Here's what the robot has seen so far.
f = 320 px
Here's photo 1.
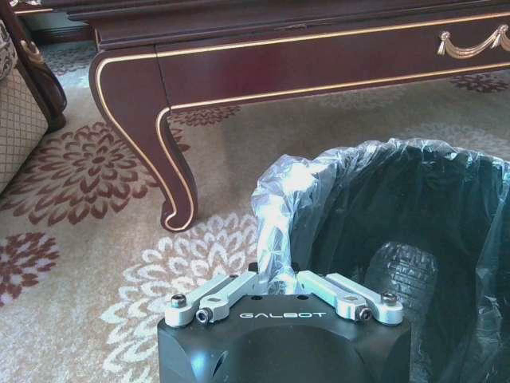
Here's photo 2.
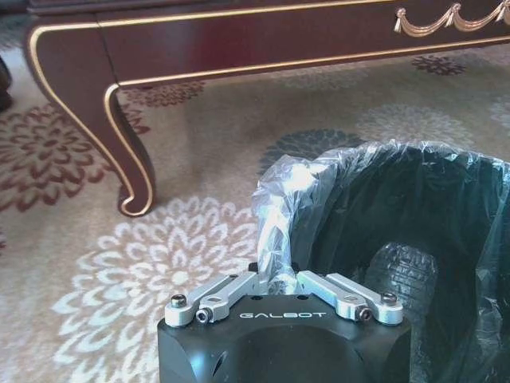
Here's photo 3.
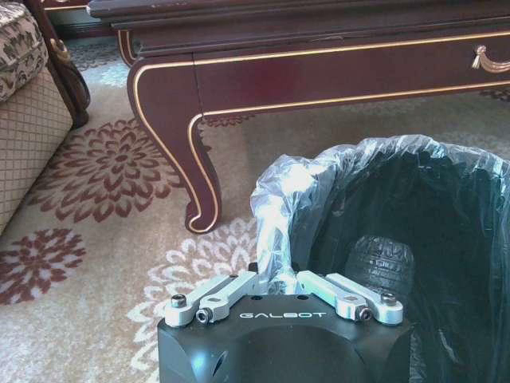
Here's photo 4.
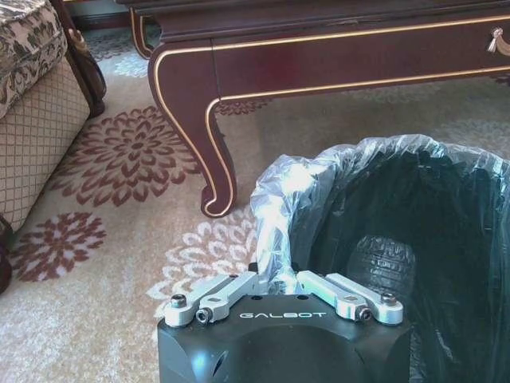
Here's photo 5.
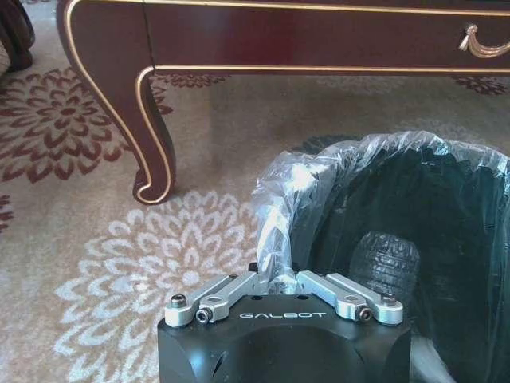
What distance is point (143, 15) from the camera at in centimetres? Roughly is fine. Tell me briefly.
Point (143, 15) lies at roughly 43 cm from the camera.
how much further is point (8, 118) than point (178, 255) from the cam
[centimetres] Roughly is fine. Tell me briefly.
The extra depth of point (8, 118) over point (178, 255) is 26 cm.
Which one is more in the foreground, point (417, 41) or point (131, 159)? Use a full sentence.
Of the two, point (417, 41) and point (131, 159), the one nearest the camera is point (417, 41).
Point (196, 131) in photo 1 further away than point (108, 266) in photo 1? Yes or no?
Yes.
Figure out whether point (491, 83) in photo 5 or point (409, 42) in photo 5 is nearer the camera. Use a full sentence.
Between point (409, 42) in photo 5 and point (491, 83) in photo 5, the lens is nearest to point (409, 42) in photo 5.
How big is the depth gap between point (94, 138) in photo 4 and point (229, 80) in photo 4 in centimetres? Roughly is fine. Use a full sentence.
The offset in depth of point (94, 138) in photo 4 relative to point (229, 80) in photo 4 is 57 cm.
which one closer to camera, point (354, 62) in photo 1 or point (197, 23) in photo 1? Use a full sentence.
Depth-wise, of point (354, 62) in photo 1 and point (197, 23) in photo 1, the nearer is point (197, 23) in photo 1.
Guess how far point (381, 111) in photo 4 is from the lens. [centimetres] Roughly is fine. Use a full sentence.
Looking through the camera, point (381, 111) in photo 4 is about 115 cm away.
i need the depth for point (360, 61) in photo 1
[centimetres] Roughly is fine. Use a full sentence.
The z-distance from the camera to point (360, 61) in photo 1 is 57 cm.
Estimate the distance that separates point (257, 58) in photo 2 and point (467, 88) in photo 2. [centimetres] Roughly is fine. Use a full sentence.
Point (257, 58) in photo 2 and point (467, 88) in photo 2 sit about 103 cm from each other.
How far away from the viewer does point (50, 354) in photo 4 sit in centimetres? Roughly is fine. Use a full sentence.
The camera's distance to point (50, 354) in photo 4 comes out to 58 cm.
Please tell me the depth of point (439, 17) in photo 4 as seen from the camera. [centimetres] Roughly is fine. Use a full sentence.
The camera is separated from point (439, 17) in photo 4 by 53 cm.
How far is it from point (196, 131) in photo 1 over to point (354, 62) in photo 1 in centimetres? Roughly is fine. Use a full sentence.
The estimated distance from point (354, 62) in photo 1 to point (196, 131) in photo 1 is 70 cm.
